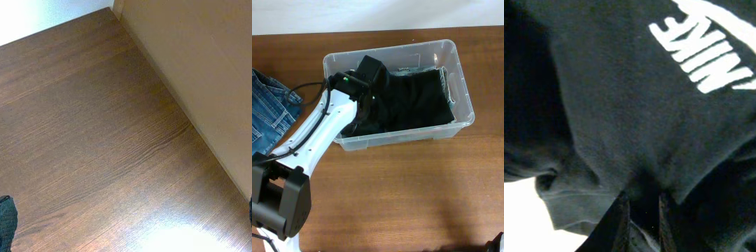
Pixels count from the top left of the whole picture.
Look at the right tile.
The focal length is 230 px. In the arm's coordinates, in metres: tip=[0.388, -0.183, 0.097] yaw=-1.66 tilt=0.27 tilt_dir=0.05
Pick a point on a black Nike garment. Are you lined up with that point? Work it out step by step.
Black Nike garment: at (704, 101)
Going straight down, the gripper lands at: (645, 187)
Error right in the picture ≈ 0.024 m
Error up in the picture ≈ 0.041 m
Picture right, in the arm's axes = (cos(yaw), sin(yaw)) = (cos(-1.66), sin(-1.66)) = (-0.089, -0.996)
Picture up, in the arm's axes = (-sin(yaw), cos(yaw)) = (0.996, -0.089)
Move = error right × picture right + error up × picture up = 0.024 × (-0.089, -0.996) + 0.041 × (0.996, -0.089) = (0.039, -0.028) m
Target = tip + move = (0.388, -0.183) + (0.039, -0.028) = (0.427, -0.211) m
Distance to move = √(0.039² + (-0.028)²) = 0.048 m
Lined up (within 0.02 m)? 0.048 ≥ 0.02, so no
